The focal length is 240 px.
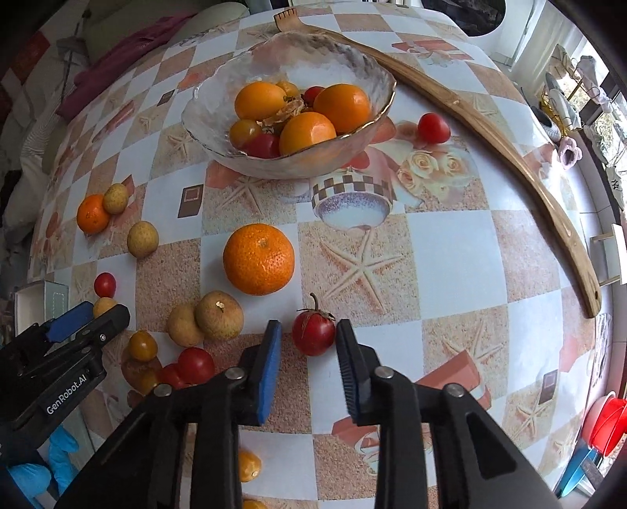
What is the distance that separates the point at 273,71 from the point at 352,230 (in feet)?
0.472

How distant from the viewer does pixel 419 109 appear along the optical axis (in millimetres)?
147

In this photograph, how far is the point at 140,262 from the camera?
0.155m

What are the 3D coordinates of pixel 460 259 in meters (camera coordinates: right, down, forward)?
(0.092, -0.004, 0.125)

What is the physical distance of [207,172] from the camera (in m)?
0.159

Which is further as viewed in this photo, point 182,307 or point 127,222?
point 127,222

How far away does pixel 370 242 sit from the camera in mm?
134

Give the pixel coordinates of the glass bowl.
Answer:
[376,98]

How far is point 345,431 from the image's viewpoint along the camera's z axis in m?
0.116

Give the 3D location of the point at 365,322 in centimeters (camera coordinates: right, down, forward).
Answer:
(3.2, 3.0, 12.7)

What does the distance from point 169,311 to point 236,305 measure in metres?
0.061

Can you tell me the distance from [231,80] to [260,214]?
11.0 cm

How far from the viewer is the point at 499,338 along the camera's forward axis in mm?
111

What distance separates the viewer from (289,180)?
148 millimetres

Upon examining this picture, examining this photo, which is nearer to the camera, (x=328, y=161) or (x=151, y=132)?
(x=328, y=161)

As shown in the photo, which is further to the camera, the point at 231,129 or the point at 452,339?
the point at 231,129

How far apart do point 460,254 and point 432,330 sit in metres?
0.049

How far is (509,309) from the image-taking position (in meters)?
0.113

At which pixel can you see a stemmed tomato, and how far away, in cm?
(314,333), 11.2 cm
